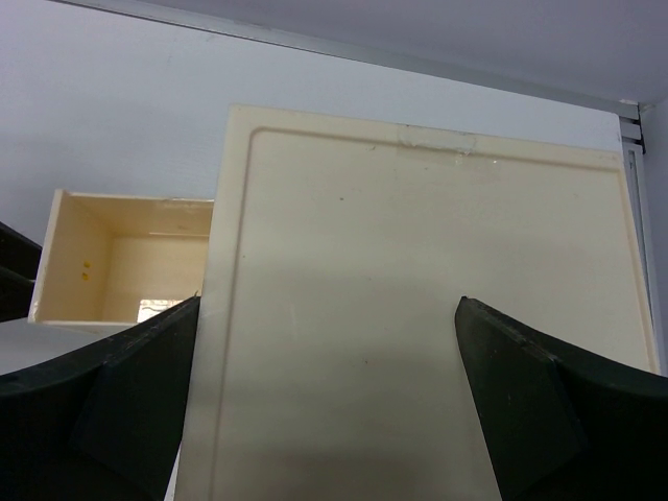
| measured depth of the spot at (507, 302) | 0.149 metres |
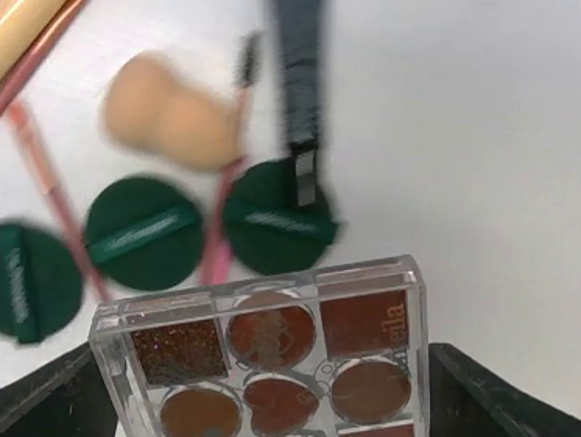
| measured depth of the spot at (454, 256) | 0.288 metres |
